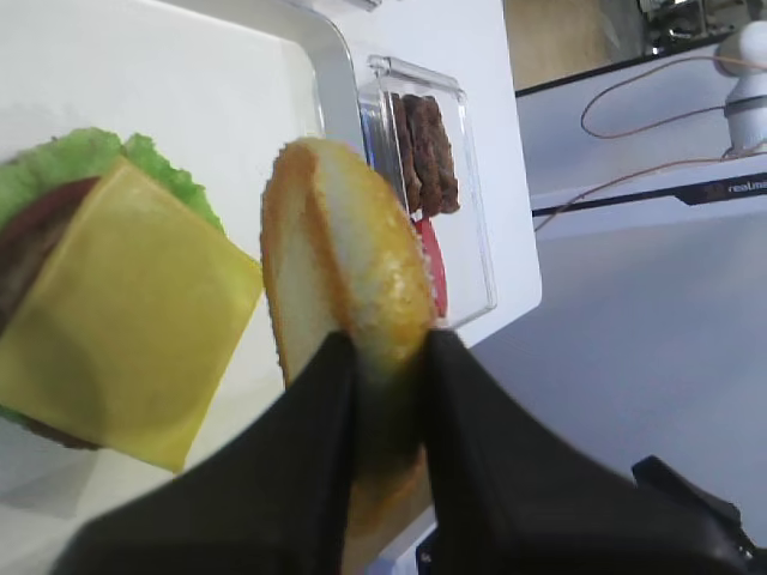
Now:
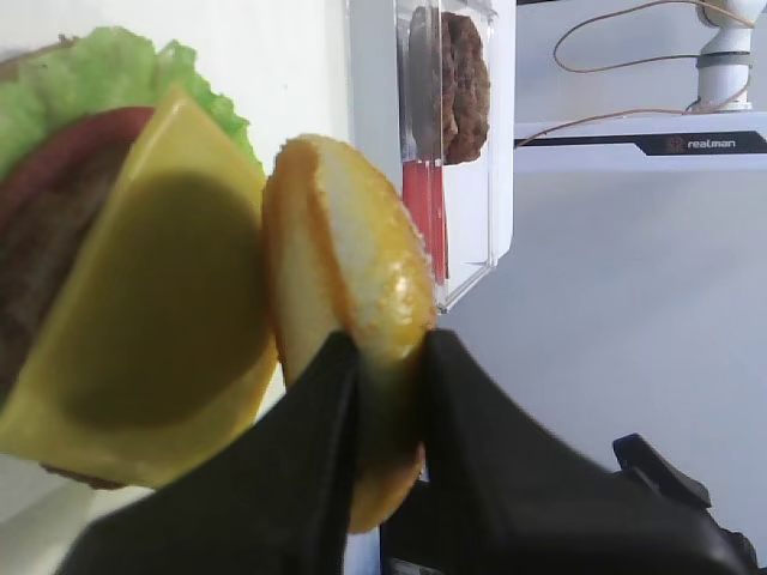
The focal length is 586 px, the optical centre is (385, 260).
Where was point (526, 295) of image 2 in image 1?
[601, 365]
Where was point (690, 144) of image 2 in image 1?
[731, 189]
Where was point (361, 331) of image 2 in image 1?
moved
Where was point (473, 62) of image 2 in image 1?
[431, 129]
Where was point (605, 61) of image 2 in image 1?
[638, 124]
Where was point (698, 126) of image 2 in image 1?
[735, 170]
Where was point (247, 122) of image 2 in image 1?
[202, 187]
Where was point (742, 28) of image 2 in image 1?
[761, 73]
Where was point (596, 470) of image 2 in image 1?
on the gripper
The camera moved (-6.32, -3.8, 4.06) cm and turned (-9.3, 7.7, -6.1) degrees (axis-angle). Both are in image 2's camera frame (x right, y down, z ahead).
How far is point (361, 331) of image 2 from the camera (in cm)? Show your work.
In image 1: it moved, so can't triangulate
Depth ≈ 10.7 cm
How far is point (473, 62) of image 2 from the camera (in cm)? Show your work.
In image 1: (431, 129)
Lens distortion: small
Corrected for the turn = (431, 129) rotated by (9.3, -7.7, 6.1) degrees = (372, 27)
Shift in x = 372 − 473 = -101 px
Pixels from centre = 372 − 385 = -13 px
Depth = (focal length × move right − pixels from centre × move ahead) / shift = (586 × (-6.32) − (-13) × 4.06) / (-101) = (-3703.52 − (-52.78)) / (-101) = -3650.74 / (-101) = 36.1 cm
